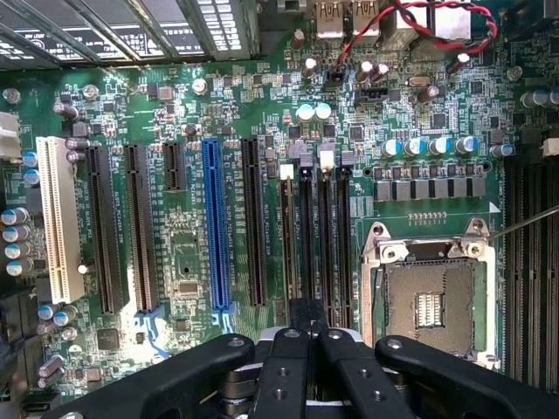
* **processor socket position in the image:** 430,301
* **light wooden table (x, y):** Light wooden table not found.
* **point 474,396 z distance from camera:** 8.1 cm.
